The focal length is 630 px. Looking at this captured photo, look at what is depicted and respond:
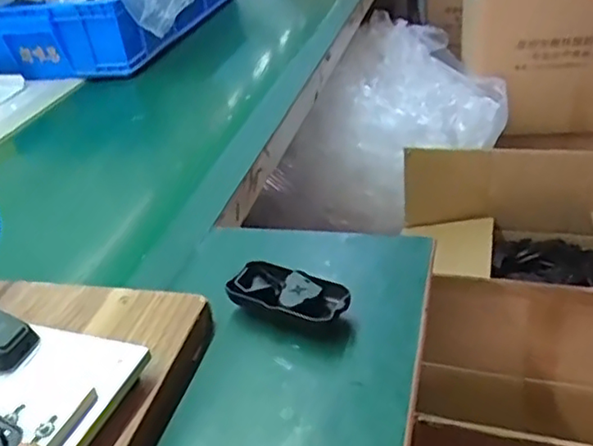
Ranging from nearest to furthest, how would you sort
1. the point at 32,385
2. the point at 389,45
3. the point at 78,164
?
the point at 32,385, the point at 78,164, the point at 389,45

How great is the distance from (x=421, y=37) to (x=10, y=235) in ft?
3.709

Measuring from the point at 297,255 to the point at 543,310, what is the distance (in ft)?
1.303

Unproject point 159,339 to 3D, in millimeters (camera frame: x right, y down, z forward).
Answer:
(-113, 96, 522)

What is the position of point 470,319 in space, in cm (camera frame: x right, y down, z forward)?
(24.7, 13.6, 89.5)

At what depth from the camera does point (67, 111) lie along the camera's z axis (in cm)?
120.4

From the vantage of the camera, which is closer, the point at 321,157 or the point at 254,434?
the point at 254,434

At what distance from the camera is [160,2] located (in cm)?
117.2

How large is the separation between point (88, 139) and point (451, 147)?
711 mm

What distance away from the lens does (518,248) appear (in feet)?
3.768

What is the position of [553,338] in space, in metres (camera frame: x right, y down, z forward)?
(0.358, 0.160, 0.879)

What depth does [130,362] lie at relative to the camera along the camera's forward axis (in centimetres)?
46.7

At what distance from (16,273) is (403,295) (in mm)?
881

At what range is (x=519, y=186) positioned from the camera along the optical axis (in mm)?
1174

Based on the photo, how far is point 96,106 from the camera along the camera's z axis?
1.233 meters

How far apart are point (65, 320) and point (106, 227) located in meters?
0.776

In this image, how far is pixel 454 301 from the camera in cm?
88.1

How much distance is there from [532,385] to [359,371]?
53.6cm

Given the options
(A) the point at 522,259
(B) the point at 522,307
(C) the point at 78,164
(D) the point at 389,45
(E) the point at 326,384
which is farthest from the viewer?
(D) the point at 389,45

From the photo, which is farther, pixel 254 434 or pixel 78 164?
pixel 78 164

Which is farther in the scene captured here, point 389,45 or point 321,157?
point 389,45

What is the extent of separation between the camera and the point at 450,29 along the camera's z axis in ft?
7.068

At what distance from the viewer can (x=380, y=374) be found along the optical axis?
0.499m
